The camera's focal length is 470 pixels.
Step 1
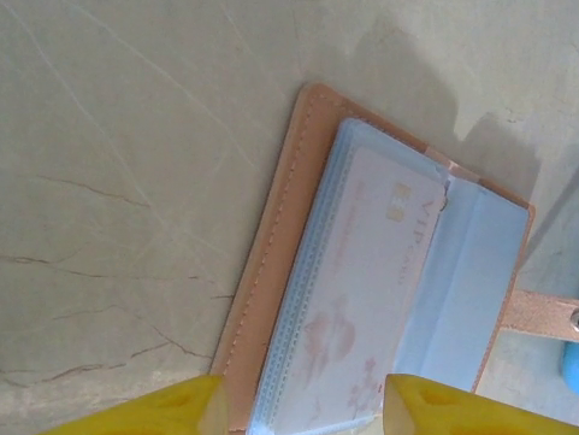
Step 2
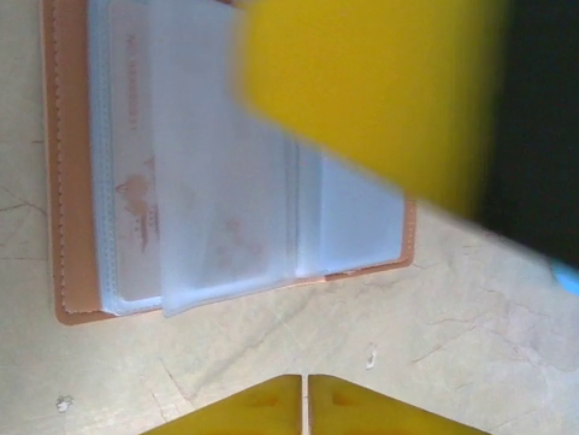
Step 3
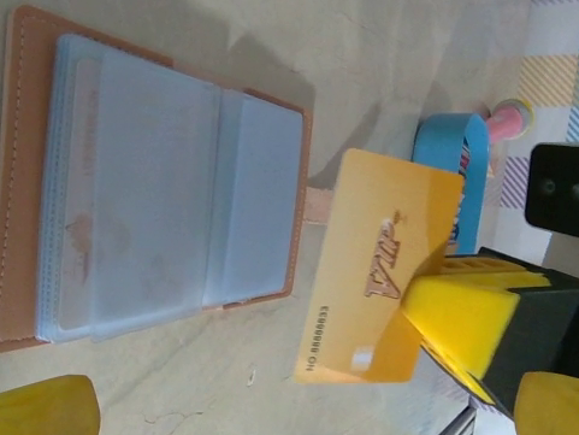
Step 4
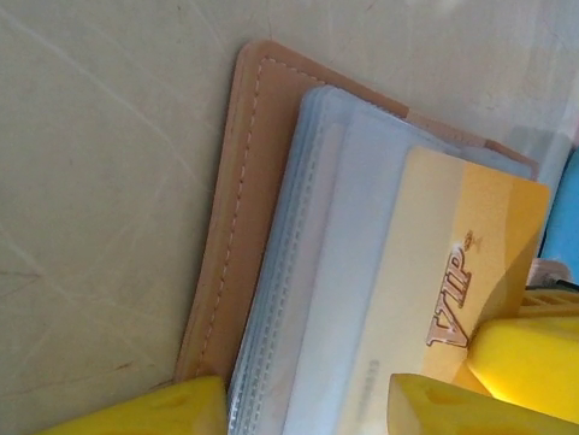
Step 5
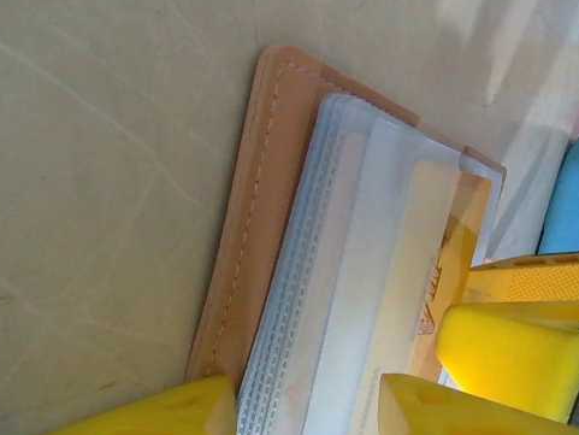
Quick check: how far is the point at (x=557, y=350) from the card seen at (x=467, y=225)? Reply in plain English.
The point at (x=557, y=350) and the card seen at (x=467, y=225) sit about 6.6 centimeters from each other.

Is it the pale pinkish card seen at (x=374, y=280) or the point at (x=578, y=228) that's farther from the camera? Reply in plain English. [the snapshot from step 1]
Measured from the camera, the farther of the pale pinkish card seen at (x=374, y=280) and the point at (x=578, y=228) is the point at (x=578, y=228).

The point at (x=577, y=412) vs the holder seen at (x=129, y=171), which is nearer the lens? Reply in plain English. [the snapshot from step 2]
Of the point at (x=577, y=412) and the holder seen at (x=129, y=171), the lower depth value goes to the holder seen at (x=129, y=171).

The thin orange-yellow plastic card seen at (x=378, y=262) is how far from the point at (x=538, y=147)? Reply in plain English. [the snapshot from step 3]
The estimated distance from the thin orange-yellow plastic card seen at (x=378, y=262) to the point at (x=538, y=147) is 11.4 centimeters.

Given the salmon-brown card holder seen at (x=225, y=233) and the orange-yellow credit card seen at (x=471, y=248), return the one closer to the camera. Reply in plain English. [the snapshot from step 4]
Out of the salmon-brown card holder seen at (x=225, y=233) and the orange-yellow credit card seen at (x=471, y=248), closest to the camera is the salmon-brown card holder.

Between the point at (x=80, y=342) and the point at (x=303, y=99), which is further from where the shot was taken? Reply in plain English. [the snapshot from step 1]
Depth comparison of the point at (x=303, y=99) and the point at (x=80, y=342): the farther is the point at (x=303, y=99).

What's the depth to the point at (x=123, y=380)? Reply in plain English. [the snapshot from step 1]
The point at (x=123, y=380) appears at a camera distance of 11.4 centimeters.

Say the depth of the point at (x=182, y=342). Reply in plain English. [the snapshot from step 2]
Relative to the camera, the point at (x=182, y=342) sits at a depth of 16.6 centimeters.

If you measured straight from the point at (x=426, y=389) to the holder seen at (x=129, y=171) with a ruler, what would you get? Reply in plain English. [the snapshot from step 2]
In the real scene, the point at (x=426, y=389) and the holder seen at (x=129, y=171) are separated by 20.2 centimeters, point to point.

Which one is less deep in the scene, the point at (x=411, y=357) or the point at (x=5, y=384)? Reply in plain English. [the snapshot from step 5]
Of the point at (x=411, y=357) and the point at (x=5, y=384), the camera is closer to the point at (x=5, y=384).

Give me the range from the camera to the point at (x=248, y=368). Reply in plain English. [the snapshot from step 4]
The camera sees the point at (x=248, y=368) at a depth of 9.2 centimeters.

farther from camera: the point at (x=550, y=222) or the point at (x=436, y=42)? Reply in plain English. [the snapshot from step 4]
Given the point at (x=550, y=222) and the point at (x=436, y=42), the farther one from the lens is the point at (x=550, y=222).

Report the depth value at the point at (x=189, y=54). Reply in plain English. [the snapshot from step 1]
The z-distance from the camera to the point at (x=189, y=54) is 10.5 centimeters.

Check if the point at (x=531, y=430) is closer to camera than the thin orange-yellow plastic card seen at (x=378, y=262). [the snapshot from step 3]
Yes.

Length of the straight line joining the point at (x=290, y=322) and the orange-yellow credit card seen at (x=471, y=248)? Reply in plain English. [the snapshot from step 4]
The segment joining the point at (x=290, y=322) and the orange-yellow credit card seen at (x=471, y=248) has a length of 6.6 centimeters.

